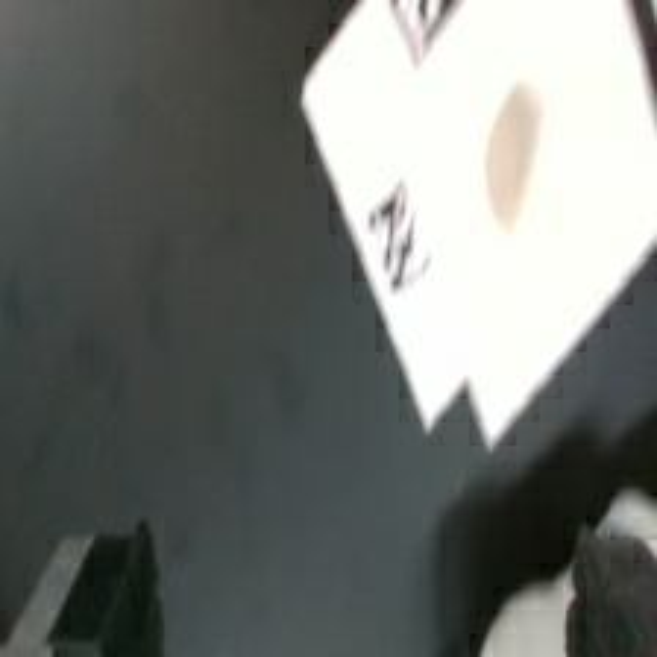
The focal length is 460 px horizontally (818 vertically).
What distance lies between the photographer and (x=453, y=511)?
0.203 metres

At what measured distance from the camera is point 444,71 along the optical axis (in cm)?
17.6

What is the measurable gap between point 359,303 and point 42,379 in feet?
0.419

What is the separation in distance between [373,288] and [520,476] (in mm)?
81

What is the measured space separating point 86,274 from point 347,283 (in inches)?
3.98

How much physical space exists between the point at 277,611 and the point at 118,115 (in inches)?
5.20

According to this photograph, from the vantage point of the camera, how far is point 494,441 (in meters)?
0.199

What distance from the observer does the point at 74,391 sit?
0.187 meters

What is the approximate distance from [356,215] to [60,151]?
0.111 metres

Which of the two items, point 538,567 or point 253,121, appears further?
point 538,567

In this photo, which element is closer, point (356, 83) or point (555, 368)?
point (356, 83)

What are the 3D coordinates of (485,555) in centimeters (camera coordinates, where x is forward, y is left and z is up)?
(20.7, -6.8, -5.8)

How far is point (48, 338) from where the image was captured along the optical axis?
0.183 meters

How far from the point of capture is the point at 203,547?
20.0 cm

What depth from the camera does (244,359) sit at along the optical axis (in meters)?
0.188

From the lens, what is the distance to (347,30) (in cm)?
17.1

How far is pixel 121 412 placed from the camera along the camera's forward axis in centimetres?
18.9

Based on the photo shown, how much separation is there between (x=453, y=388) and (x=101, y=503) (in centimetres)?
15.0

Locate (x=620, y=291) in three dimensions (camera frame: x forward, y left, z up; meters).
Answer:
(0.191, -0.118, 0.007)

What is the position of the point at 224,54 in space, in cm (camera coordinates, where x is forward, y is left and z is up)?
(17.0, 4.0, 5.5)

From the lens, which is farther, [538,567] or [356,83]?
[538,567]
